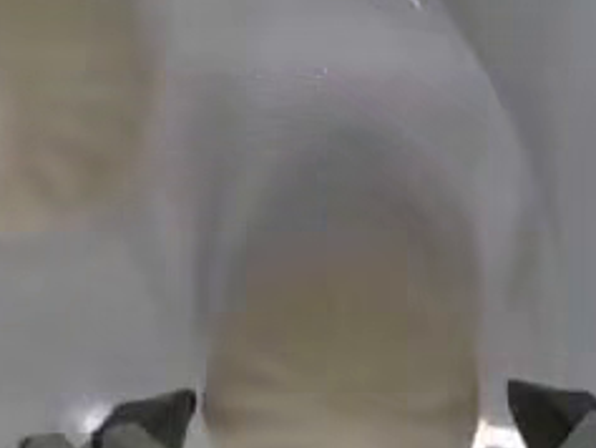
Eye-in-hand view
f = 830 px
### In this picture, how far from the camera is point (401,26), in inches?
around 9.4 in

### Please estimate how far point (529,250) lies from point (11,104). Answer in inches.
around 6.0 in

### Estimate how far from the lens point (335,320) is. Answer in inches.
around 9.4 in

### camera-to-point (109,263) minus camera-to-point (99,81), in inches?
around 1.4 in

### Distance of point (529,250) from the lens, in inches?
around 9.9 in

